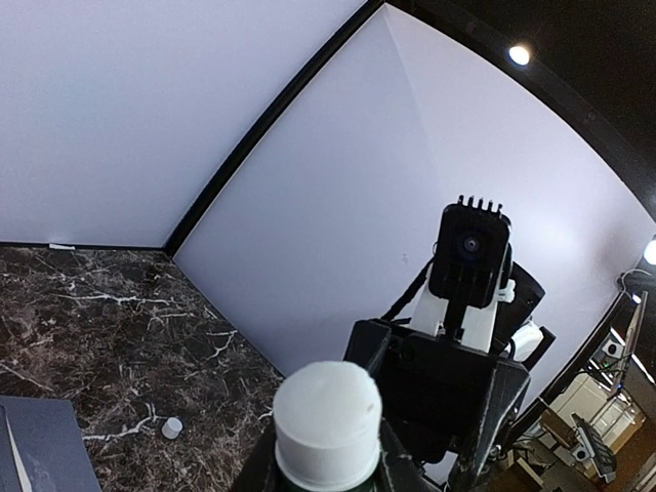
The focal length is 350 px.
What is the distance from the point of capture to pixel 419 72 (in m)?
0.804

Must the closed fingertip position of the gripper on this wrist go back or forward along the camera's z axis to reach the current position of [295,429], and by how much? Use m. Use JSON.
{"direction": "back", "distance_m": 0.034}

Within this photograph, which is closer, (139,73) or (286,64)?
(139,73)

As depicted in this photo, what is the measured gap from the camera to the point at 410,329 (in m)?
0.198

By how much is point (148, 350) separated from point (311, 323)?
0.416 m

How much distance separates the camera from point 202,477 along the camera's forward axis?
0.390m

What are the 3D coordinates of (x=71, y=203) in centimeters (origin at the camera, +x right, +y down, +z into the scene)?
(-47.5, -8.5, 55.5)

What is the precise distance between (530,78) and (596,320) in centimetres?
219.1

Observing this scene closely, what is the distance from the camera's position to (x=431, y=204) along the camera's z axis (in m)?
0.793

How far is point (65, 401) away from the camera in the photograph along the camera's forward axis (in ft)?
1.074

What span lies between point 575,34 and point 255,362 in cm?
265.0

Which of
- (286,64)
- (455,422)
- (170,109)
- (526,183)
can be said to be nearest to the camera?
(455,422)

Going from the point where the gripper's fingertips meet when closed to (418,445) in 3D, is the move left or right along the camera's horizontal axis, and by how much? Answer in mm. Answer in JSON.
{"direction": "right", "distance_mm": 52}

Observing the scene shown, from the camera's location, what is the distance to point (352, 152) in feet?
2.779

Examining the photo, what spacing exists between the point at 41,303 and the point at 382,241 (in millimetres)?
708

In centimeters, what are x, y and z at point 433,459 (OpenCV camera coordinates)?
(6.2, 11.6, 16.1)

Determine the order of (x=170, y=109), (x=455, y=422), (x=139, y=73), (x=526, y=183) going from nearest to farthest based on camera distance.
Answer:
(x=455, y=422) < (x=139, y=73) < (x=170, y=109) < (x=526, y=183)

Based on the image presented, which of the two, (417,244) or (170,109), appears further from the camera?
(417,244)

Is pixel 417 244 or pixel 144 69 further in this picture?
pixel 417 244

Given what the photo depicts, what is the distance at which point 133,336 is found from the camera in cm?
53.4

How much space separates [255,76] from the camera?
0.755 metres

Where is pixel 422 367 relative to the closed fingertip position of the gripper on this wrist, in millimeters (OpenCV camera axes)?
(52, 9, 81)

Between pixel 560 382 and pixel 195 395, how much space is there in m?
0.826

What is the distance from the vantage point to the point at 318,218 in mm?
861

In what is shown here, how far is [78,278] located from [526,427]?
3.439 ft

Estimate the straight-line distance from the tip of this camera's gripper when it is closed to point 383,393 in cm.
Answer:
9.7

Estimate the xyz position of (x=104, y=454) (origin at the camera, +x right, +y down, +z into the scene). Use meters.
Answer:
(-0.256, 0.246, 0.313)
